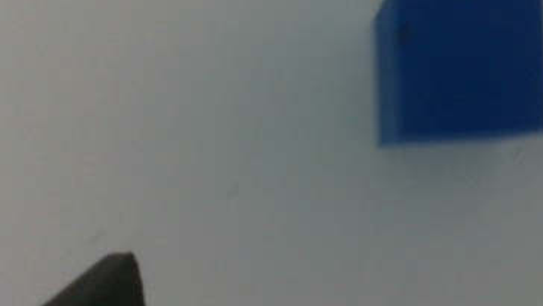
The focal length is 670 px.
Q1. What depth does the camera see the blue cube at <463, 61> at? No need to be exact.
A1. The camera is 21 cm from the blue cube at <463, 61>.

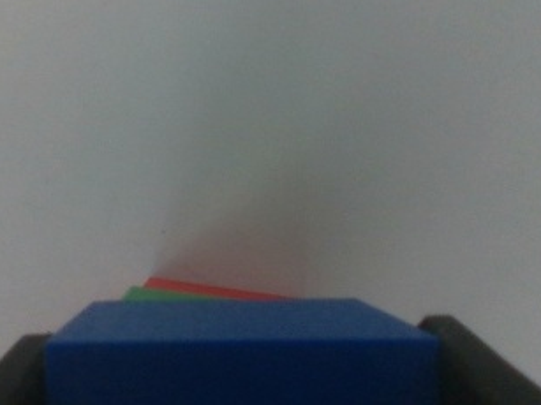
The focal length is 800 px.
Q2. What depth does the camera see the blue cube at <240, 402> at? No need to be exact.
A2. The camera is 11 cm from the blue cube at <240, 402>.

